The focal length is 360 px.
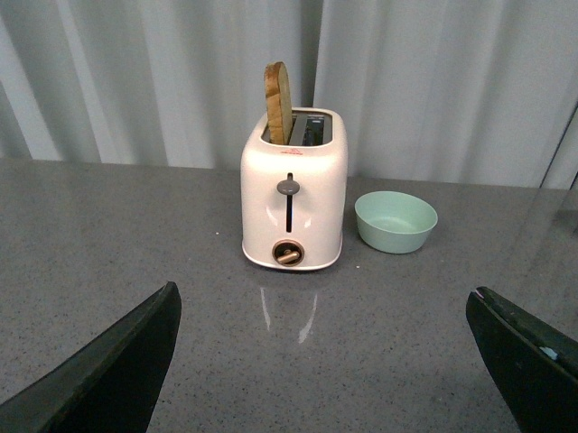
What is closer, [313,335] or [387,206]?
[313,335]

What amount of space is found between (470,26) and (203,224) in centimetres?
53.8

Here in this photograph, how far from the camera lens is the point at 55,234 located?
54.7cm

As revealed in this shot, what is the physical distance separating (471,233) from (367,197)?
17.7 cm

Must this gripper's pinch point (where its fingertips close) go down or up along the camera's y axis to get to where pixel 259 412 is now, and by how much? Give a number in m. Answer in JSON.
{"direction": "down", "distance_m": 0.147}

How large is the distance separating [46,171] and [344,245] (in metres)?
0.64

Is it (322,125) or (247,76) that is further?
(247,76)

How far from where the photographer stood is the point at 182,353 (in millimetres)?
368

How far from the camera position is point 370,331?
1.305 ft

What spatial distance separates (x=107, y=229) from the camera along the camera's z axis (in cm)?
56.1

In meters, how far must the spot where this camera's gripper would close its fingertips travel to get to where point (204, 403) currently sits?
0.28

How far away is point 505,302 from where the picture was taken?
0.291 ft

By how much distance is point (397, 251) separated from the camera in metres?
0.51

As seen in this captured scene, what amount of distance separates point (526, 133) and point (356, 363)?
571 millimetres

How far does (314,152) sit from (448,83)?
37.8cm

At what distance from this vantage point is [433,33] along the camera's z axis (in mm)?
582

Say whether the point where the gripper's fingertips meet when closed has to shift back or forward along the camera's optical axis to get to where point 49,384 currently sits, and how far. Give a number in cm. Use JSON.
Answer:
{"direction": "back", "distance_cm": 3.9}

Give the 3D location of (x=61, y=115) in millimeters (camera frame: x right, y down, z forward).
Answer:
(-469, -219, 738)

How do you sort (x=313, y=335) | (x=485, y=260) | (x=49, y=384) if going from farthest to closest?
(x=485, y=260) → (x=313, y=335) → (x=49, y=384)

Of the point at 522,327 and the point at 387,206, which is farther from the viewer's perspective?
the point at 387,206

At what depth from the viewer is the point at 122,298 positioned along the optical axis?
0.43m

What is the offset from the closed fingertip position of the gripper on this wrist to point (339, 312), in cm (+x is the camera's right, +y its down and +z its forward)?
(5.0, 8.5, 31.9)

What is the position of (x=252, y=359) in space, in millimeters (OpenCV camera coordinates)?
(-37, 140, 364)

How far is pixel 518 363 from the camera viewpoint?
8.1 cm

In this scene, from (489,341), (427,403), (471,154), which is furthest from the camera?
(471,154)

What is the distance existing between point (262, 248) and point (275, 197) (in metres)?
0.08

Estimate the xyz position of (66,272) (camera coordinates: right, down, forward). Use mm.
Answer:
(-293, 68, 472)
